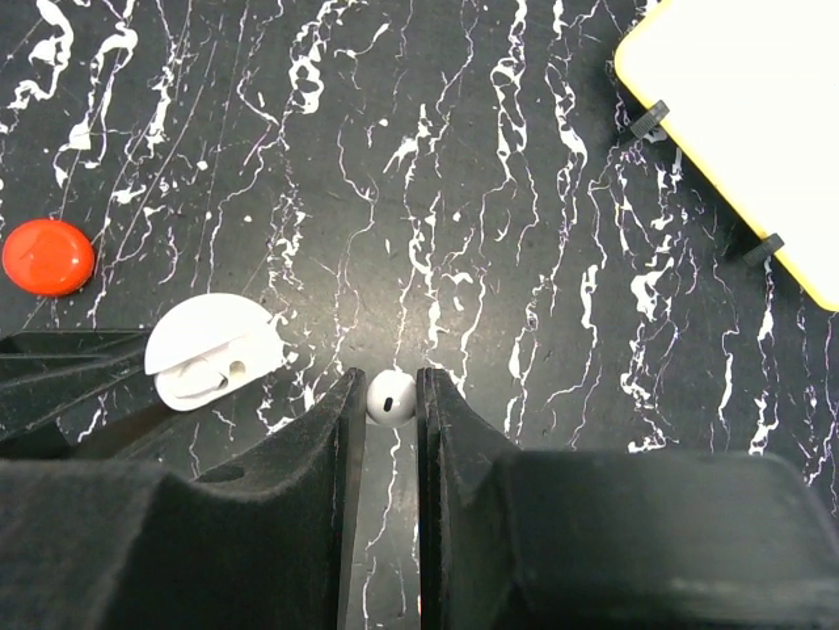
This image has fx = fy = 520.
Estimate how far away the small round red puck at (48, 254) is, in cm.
33.1
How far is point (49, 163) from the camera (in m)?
0.343
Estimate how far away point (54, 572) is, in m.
0.029
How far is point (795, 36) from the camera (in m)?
0.378
